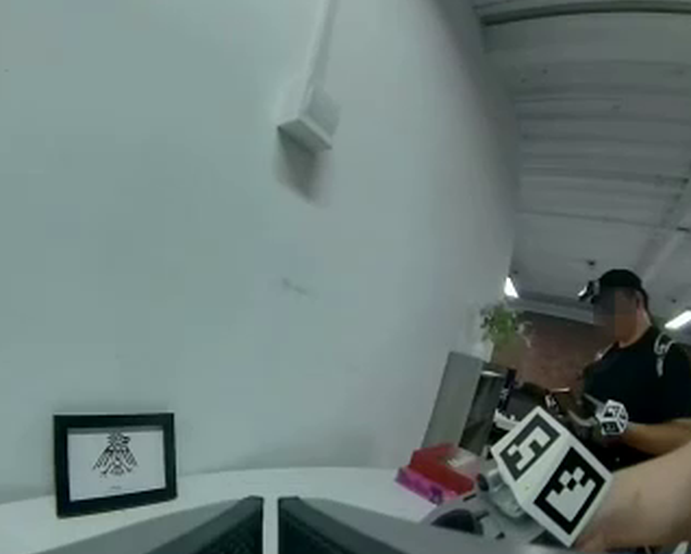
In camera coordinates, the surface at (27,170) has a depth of 22 centimetres.
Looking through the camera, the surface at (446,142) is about 106 centimetres away.
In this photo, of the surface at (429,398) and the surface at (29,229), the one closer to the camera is the surface at (29,229).
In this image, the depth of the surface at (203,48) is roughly 37 centimetres.
